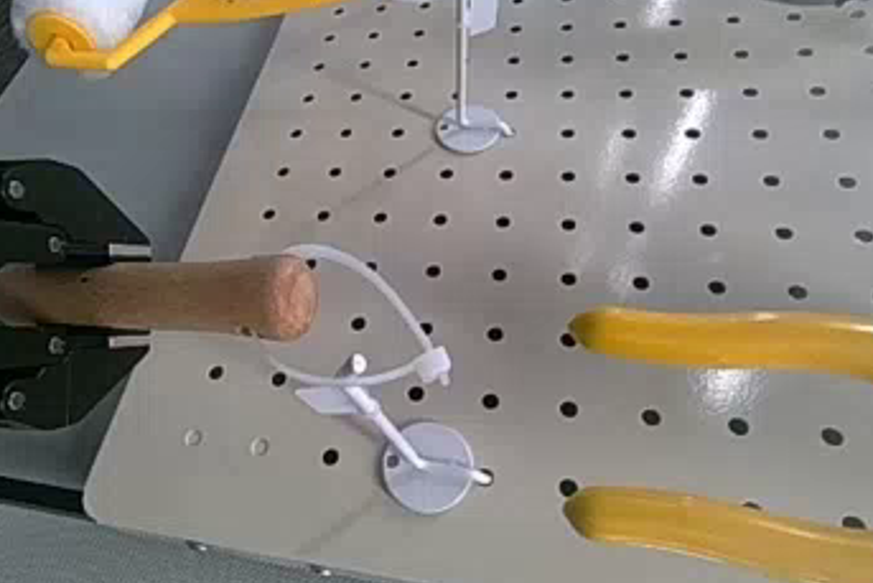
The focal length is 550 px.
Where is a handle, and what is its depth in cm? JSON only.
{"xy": [805, 553], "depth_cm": 10.3}
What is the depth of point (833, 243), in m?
0.223
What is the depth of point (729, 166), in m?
0.250
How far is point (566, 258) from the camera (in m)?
0.239
